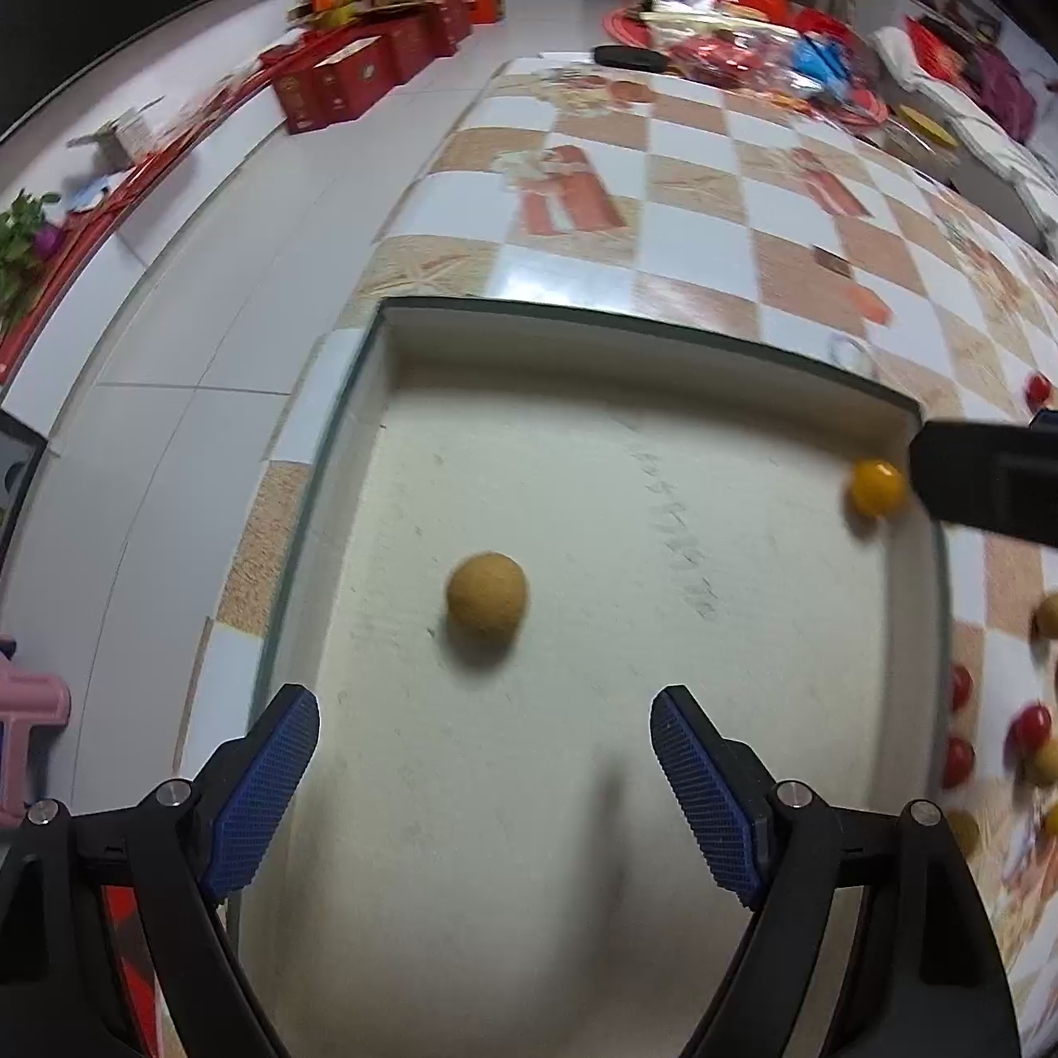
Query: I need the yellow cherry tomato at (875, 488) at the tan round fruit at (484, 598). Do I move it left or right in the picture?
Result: left
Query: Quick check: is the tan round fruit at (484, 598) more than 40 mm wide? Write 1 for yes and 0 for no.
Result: 0
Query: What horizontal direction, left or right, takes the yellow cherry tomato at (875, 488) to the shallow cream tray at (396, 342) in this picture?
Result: left
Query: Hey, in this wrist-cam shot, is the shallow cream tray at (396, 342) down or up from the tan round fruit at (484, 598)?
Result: up
